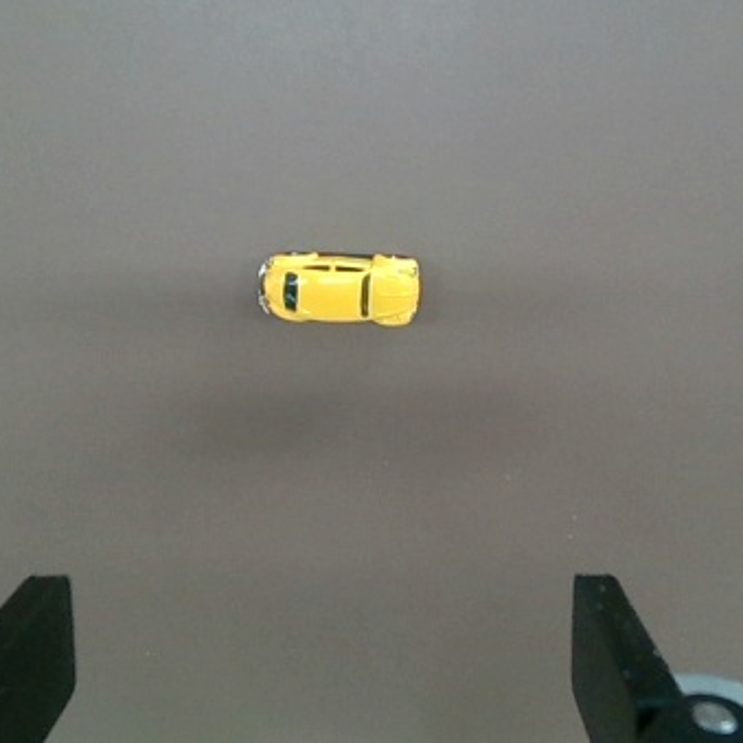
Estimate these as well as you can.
- Camera frame vertical offset sign from the tool axis for the yellow beetle car: up
- gripper lateral delta to the yellow beetle car (m; count left as positive): 0.037
- the yellow beetle car ahead of fingertips along the tool axis (m): 0.398
